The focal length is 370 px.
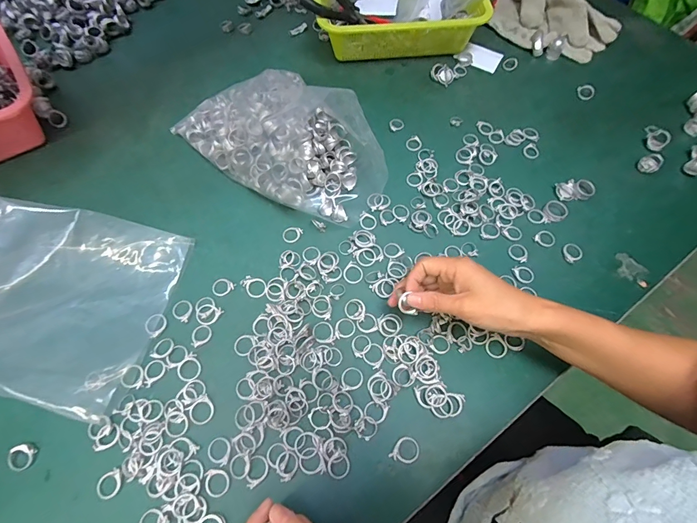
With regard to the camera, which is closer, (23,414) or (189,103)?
(23,414)

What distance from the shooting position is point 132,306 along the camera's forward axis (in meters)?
0.413

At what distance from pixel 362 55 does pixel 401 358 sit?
497mm

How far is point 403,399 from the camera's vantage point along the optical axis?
37.5 centimetres

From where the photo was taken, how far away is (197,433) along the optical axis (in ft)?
1.187

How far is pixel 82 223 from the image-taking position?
0.416m

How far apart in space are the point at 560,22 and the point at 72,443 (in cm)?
92.7

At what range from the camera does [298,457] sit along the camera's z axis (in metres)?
0.352

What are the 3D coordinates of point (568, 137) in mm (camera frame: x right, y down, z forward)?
(326, -185, 553)

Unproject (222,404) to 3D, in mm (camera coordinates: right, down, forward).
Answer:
(-127, 144, 373)

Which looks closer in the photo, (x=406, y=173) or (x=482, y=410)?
(x=482, y=410)

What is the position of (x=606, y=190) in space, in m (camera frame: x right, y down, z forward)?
(0.347, -0.096, 0.500)

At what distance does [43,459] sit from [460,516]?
43.4 centimetres

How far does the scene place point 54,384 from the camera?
0.362 m

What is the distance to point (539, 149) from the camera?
53.2 centimetres

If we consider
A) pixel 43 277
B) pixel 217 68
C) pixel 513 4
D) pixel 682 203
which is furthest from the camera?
pixel 513 4

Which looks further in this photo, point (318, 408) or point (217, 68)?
point (217, 68)

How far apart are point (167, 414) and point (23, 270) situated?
0.225 m

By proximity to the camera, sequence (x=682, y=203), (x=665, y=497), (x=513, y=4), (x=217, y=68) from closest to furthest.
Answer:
(x=665, y=497)
(x=682, y=203)
(x=217, y=68)
(x=513, y=4)

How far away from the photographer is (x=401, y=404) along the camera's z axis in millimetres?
373

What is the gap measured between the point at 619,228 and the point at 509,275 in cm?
16.9

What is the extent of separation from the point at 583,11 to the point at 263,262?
69.1cm

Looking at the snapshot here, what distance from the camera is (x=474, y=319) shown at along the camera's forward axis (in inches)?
12.92
